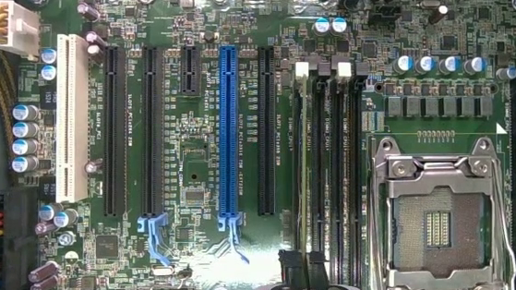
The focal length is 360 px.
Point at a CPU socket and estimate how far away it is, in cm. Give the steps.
Position in the image: (438, 238)
Endpoints: (368, 227), (507, 229)
Span in pixels = √((507 - 368)² + (229 - 227)²) = 139 px
Physical span ≈ 7.9 cm
Depth = focal length × physical span / span in pixels = 360 × 7.9 / 139 = 20.5 cm
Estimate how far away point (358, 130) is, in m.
0.202
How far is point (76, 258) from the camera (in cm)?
19.6
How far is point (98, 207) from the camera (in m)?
0.197
